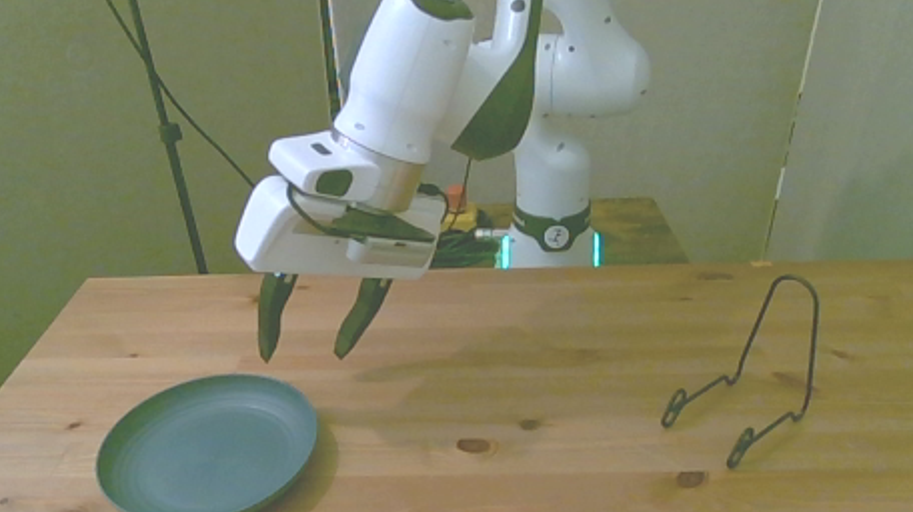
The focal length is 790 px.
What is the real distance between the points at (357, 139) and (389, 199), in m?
0.056
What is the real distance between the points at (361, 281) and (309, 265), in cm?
8.7
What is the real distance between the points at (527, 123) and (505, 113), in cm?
3.2
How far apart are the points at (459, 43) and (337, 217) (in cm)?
17.5
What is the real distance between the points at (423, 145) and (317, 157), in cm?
9.0
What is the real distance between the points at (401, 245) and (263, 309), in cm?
14.0
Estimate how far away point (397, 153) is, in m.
0.643
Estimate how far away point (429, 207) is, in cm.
74.0
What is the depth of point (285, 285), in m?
0.689
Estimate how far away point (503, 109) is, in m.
0.707
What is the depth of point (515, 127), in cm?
72.0
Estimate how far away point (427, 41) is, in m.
0.606
